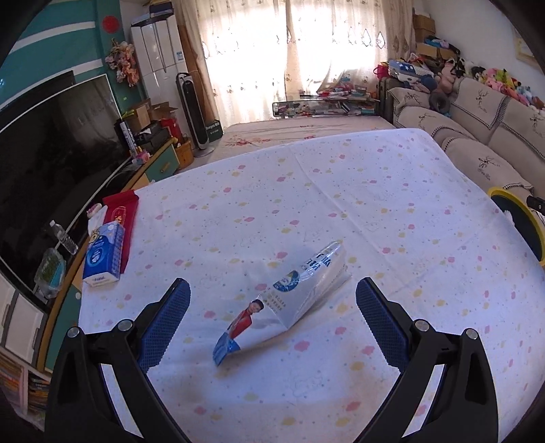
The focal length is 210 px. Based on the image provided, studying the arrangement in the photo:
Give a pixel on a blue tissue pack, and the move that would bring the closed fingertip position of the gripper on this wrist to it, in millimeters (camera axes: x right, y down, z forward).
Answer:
[102,256], offset (-186, 0, 45)

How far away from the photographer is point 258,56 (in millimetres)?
1898

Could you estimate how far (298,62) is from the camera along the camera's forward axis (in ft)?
6.450

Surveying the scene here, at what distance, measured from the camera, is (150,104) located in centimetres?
152.8

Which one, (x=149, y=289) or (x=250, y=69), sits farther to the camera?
(x=250, y=69)

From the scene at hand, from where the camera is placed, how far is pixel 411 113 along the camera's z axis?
4.393ft

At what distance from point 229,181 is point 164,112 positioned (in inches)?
79.37

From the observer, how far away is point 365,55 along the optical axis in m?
1.753

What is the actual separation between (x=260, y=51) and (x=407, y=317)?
9.004 feet

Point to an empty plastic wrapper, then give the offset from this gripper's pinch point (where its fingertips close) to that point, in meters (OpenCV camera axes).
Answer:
(283, 303), offset (0.008, 0.017, -0.001)

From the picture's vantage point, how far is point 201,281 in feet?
0.570

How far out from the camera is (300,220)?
0.692 feet

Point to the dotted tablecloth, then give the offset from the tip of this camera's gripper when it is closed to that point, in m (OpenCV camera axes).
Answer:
(375, 191), offset (0.126, -0.075, 0.097)

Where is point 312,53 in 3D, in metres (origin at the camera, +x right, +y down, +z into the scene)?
(0.505, -2.048, 1.851)

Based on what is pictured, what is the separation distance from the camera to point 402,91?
1427mm

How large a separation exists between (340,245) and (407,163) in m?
0.205

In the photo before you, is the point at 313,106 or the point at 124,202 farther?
the point at 313,106

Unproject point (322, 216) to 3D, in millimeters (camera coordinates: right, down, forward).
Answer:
(53, -9, 211)

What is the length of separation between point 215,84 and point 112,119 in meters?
1.405

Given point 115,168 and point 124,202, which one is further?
point 115,168
